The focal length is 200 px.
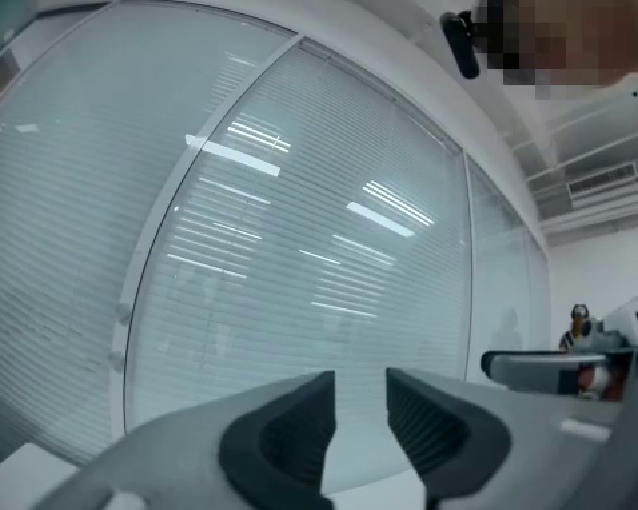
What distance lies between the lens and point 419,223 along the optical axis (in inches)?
29.59

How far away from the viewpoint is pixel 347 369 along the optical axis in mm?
508

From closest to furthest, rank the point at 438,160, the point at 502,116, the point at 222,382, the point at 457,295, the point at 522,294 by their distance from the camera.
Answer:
the point at 222,382
the point at 457,295
the point at 438,160
the point at 522,294
the point at 502,116

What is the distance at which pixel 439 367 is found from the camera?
0.633 meters

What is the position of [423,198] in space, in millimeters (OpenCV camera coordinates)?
(453, -259, 802)

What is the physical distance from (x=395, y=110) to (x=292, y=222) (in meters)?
0.894

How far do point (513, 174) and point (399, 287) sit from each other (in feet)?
7.636

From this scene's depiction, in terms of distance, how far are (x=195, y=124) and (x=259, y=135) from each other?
18.7 centimetres

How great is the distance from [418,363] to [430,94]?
1674mm

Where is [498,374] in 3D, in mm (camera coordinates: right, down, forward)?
(149, 100, 112)

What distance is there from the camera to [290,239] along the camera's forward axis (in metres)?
0.537

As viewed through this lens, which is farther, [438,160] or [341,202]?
[438,160]

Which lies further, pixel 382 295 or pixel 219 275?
pixel 382 295

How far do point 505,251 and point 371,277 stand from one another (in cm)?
123.7

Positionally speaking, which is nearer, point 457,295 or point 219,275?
point 219,275

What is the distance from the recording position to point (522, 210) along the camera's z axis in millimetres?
1458

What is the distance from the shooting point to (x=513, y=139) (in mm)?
1687

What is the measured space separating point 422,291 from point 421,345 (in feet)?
0.657

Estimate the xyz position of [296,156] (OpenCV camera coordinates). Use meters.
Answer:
(-0.073, -0.304, 0.603)

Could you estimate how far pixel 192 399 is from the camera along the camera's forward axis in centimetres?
35.8

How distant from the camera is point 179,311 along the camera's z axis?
40.0 centimetres

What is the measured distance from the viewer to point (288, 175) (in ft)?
1.899

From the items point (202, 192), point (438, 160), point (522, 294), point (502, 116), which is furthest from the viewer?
point (502, 116)
